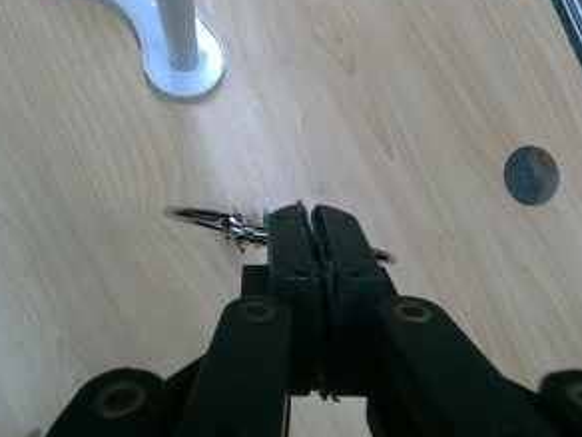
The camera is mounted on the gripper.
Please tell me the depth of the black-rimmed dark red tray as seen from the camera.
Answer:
I can't answer that: there isn't a black-rimmed dark red tray in the photo.
